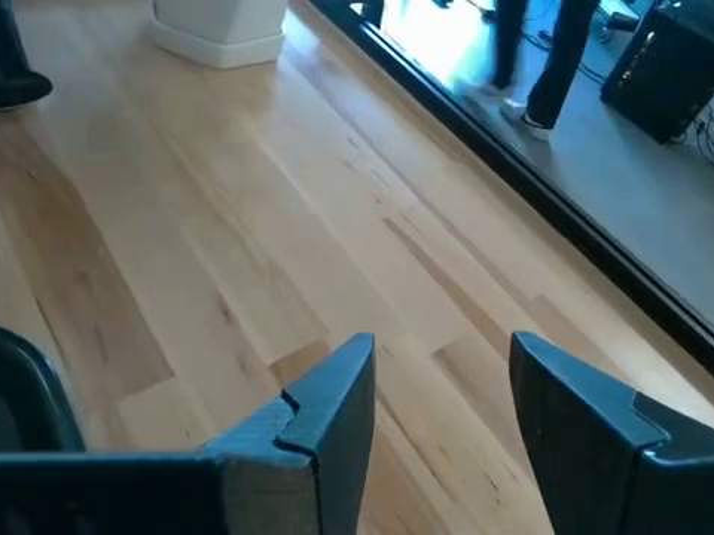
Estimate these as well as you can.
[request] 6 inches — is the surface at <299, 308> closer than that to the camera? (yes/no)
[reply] no
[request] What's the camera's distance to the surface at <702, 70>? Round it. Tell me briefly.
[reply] The surface at <702, 70> sits 81 inches from the camera.
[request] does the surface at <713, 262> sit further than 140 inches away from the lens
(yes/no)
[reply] no
